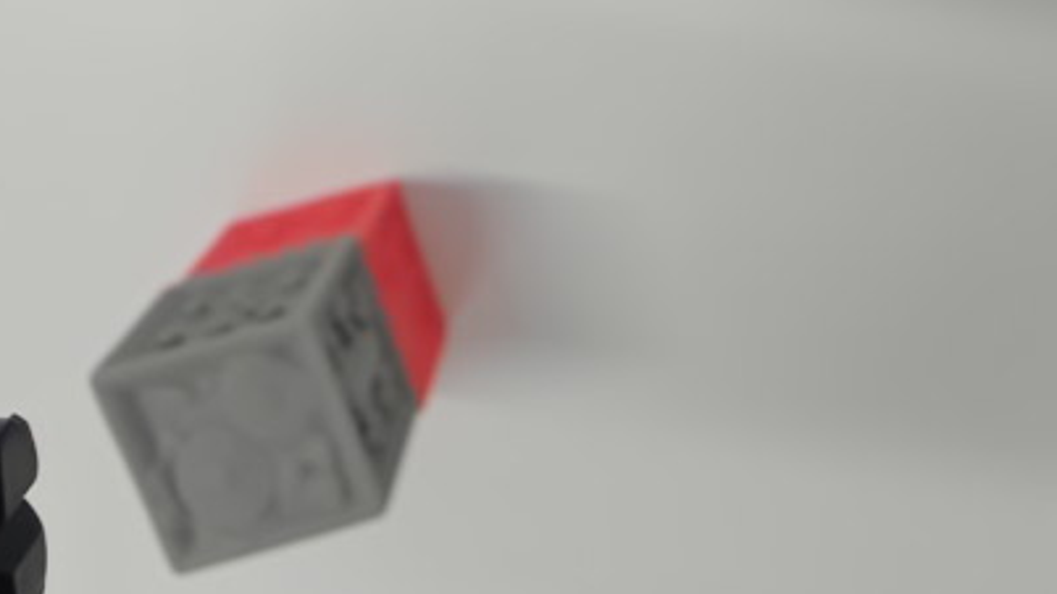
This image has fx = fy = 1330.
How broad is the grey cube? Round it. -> 7 cm
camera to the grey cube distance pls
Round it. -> 31 cm
